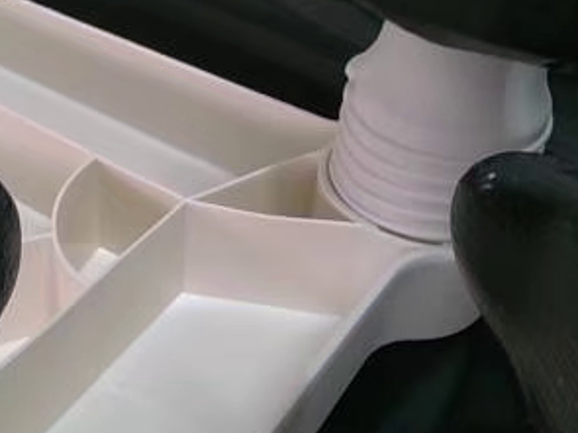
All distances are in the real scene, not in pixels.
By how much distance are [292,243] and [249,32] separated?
0.155m

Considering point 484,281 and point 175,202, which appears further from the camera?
point 175,202

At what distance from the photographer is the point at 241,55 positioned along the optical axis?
32.0cm

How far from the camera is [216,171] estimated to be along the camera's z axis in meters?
0.253

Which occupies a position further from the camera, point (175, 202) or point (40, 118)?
point (40, 118)

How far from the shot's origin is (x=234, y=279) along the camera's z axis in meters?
0.209

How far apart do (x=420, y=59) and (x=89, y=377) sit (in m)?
0.107

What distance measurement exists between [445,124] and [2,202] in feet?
0.409

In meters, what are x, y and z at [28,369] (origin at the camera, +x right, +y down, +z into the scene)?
(-0.057, 0.034, 0.171)

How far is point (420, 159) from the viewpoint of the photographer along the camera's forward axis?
0.198m

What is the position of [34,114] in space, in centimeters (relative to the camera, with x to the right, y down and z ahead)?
(-8.9, -3.5, 26.7)

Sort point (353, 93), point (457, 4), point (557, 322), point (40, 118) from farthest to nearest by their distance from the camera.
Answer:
1. point (40, 118)
2. point (353, 93)
3. point (457, 4)
4. point (557, 322)

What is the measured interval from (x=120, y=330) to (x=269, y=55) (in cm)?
15.9

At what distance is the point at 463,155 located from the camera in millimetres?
197

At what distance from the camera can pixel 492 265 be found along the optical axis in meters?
0.100

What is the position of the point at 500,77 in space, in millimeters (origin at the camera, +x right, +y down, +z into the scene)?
(47, -31, 185)

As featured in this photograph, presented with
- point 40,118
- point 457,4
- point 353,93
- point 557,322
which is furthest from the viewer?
point 40,118

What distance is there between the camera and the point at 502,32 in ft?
0.495

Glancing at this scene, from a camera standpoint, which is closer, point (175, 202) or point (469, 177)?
point (469, 177)

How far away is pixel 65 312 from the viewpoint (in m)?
0.178

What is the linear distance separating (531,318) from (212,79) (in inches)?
6.85

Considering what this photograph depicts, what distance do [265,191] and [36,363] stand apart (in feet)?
0.260

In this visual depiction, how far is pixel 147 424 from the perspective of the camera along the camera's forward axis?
0.182 meters
